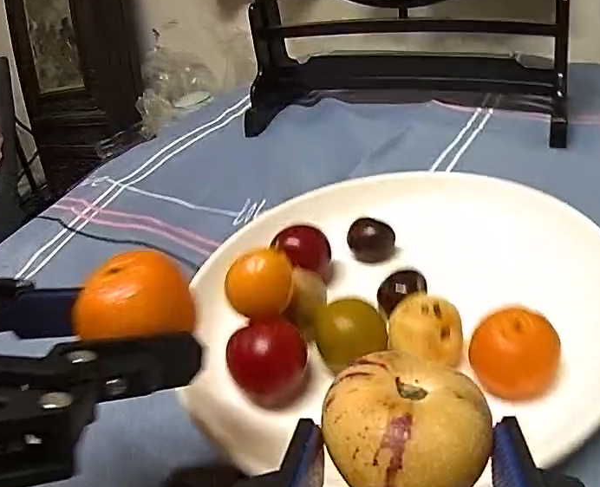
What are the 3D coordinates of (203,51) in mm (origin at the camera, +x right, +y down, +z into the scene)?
(-313, -585, 1550)

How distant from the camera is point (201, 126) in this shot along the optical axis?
0.64 metres

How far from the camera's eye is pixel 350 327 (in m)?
0.26

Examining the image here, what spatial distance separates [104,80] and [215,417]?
5.068 feet

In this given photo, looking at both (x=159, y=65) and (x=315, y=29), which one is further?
(x=159, y=65)

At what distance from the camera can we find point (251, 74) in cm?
146.1

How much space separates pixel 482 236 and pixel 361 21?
0.34 metres

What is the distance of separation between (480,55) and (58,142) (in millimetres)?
1706

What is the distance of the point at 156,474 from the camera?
0.25 meters

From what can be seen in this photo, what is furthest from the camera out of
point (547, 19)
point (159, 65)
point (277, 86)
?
point (159, 65)

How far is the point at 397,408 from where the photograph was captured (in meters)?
0.11

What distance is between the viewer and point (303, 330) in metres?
0.29

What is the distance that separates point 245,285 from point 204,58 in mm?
1434

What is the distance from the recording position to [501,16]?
3.442 ft

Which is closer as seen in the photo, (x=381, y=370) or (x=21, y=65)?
(x=381, y=370)

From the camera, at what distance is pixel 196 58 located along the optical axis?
1.56m

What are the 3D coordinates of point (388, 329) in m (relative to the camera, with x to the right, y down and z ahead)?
(0.044, 0.043, 0.262)
